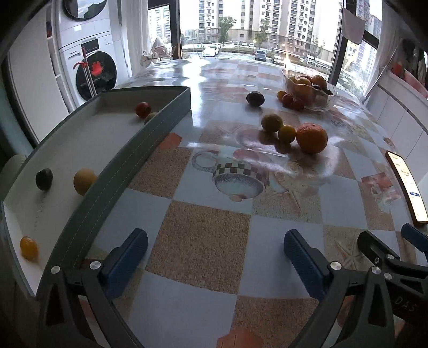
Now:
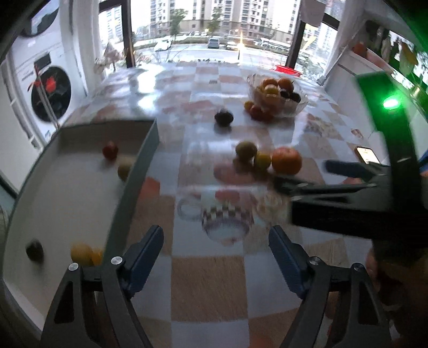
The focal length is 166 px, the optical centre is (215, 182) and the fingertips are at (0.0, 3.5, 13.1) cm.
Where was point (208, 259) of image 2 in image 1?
[209, 209]
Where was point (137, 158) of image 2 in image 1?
[163, 110]
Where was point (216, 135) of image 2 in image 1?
[246, 112]
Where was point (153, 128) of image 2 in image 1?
[187, 93]
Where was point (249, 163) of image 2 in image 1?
[273, 136]
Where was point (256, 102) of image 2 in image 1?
[288, 92]
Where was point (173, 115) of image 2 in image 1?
[208, 94]
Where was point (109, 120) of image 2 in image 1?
[148, 86]
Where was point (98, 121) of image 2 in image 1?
[138, 87]
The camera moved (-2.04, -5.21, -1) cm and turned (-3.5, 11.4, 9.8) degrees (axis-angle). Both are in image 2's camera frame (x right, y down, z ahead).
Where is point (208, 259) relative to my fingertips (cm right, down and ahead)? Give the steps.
In image 1: (209, 209)
Lens distortion: too large to triangulate
Estimated depth ≈ 13.6 cm
Right of the camera ≈ -0.6 cm
Down from the camera ≈ 6.8 cm
From the fingertips = (right, down, depth) - fingertips = (-0.6, 6.8, 13.6) - (0.0, 3.5, 13.1) = (-0.6, 3.3, 0.5) cm
Would closing now pinch that exact spot? no
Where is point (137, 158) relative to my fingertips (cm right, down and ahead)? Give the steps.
In image 1: (163, 110)
Lens distortion: too large to triangulate
Estimated depth ≈ 15.1 cm
Right of the camera ≈ -7.7 cm
Down from the camera ≈ -2.4 cm
From the fingertips = (right, down, depth) - fingertips = (-7.7, -2.4, 15.1) - (0.0, 3.5, 13.1) = (-7.7, -5.9, 2.0) cm
Would closing now pinch that exact spot? no
